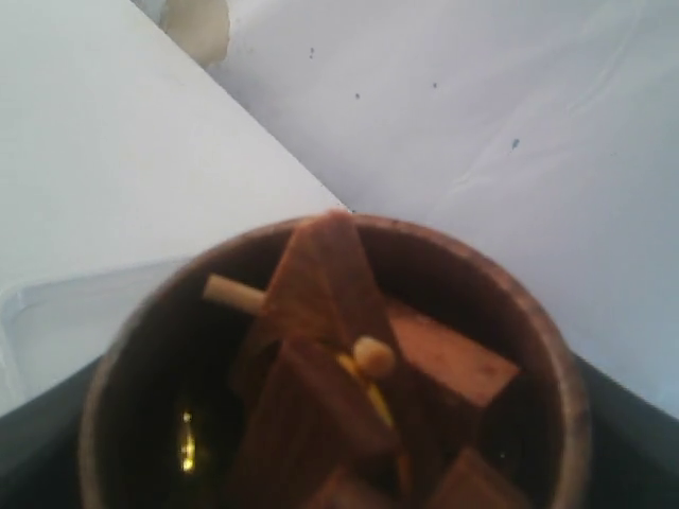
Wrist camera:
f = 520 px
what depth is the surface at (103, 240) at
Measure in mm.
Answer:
383
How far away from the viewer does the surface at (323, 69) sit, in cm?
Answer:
59.1
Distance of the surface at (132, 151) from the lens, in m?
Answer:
0.462
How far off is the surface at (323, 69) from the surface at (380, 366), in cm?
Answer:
55.1
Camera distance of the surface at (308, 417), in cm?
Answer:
7.5
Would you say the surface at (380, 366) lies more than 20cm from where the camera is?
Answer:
No
